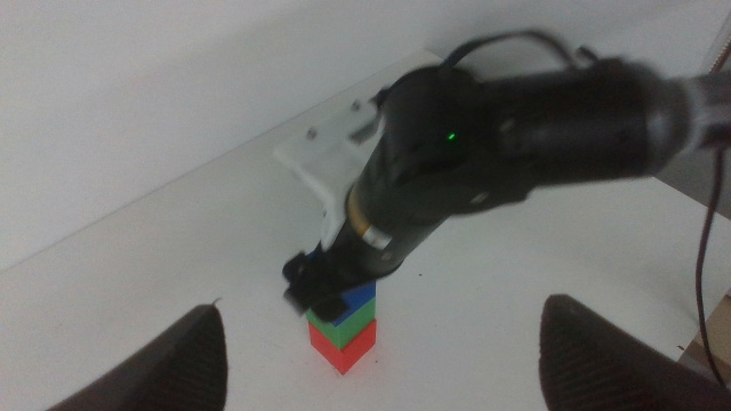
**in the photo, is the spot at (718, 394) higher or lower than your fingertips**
lower

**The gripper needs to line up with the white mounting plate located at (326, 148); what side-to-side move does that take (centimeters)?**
left by 3.0 cm

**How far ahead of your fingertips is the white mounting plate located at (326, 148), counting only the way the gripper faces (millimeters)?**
about 237 mm

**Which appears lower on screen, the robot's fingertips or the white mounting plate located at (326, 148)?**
the robot's fingertips

